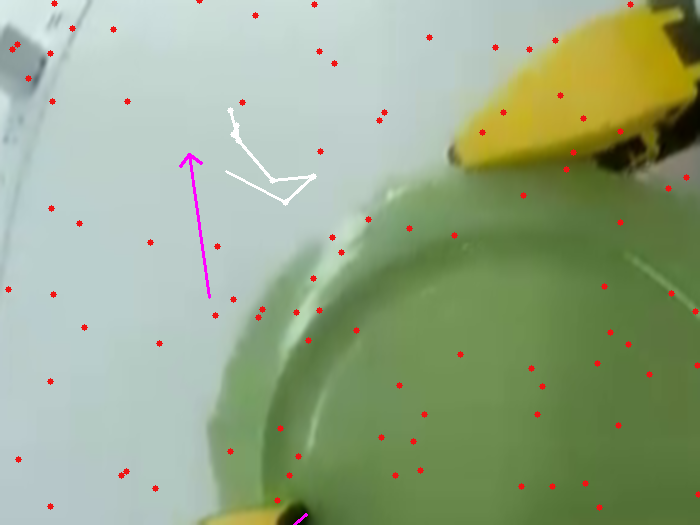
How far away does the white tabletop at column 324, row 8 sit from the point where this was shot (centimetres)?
23.4 centimeters
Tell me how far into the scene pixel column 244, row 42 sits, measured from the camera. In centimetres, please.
24.5 centimeters
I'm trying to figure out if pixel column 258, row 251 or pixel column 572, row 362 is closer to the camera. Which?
pixel column 572, row 362
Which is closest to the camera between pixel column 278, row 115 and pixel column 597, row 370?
pixel column 597, row 370
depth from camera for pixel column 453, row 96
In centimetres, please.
20.5 centimeters
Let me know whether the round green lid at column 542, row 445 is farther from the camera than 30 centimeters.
no
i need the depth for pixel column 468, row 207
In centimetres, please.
11.6 centimeters
